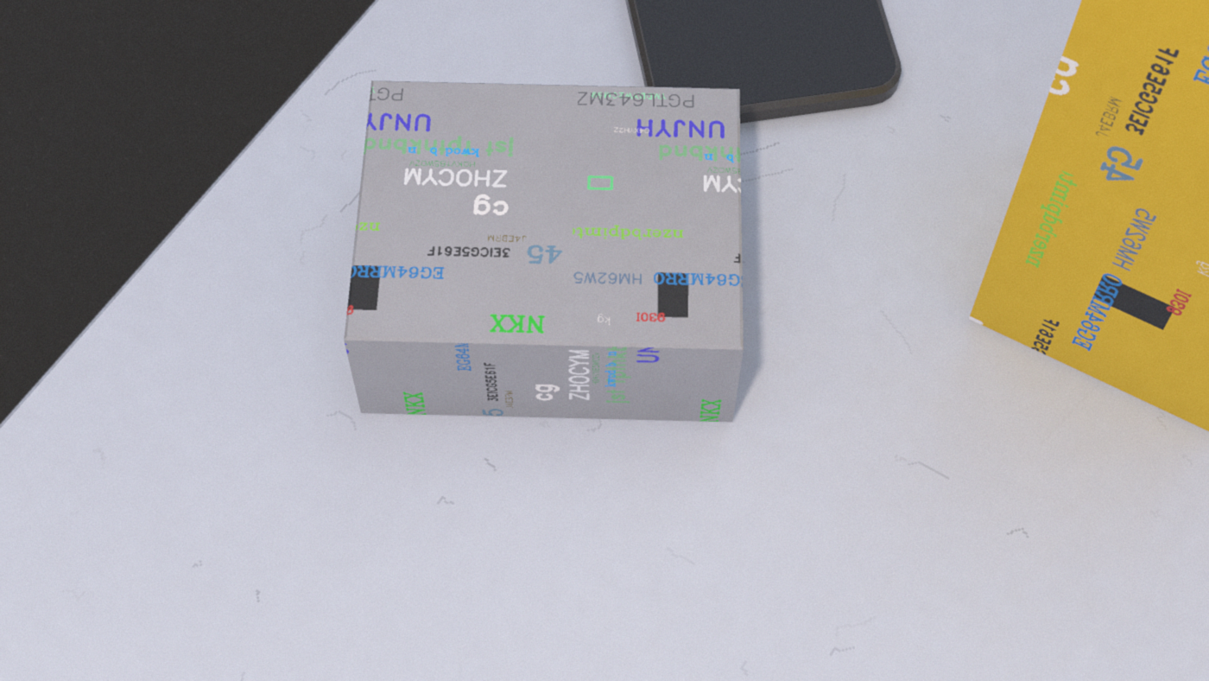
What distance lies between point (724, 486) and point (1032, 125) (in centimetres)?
15.4

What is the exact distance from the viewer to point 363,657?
478mm

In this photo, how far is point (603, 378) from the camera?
490 millimetres

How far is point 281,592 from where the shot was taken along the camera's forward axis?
0.49m

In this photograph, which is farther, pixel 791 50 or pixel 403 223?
pixel 791 50

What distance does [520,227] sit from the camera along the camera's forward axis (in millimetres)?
492

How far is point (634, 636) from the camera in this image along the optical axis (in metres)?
0.48

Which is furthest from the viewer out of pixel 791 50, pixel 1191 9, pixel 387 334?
pixel 791 50

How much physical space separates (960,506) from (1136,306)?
0.231ft

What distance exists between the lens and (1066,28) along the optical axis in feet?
1.90

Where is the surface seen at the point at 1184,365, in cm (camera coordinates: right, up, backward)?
(15.4, -0.7, -49.2)

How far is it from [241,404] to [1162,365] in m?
0.25

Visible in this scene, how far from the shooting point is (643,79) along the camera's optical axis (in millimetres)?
566

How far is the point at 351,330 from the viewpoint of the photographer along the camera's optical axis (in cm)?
47.6

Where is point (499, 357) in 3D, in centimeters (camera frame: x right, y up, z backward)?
(-2.7, -0.4, -48.2)

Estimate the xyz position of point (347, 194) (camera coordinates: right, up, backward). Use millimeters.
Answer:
(-76, 43, -548)

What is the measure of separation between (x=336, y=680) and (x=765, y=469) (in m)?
0.13

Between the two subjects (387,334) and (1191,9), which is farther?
(387,334)

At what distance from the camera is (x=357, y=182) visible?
1.803ft

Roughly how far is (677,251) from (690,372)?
0.03 m

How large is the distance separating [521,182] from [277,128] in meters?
0.10

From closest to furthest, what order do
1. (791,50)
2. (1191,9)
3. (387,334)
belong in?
(1191,9) < (387,334) < (791,50)
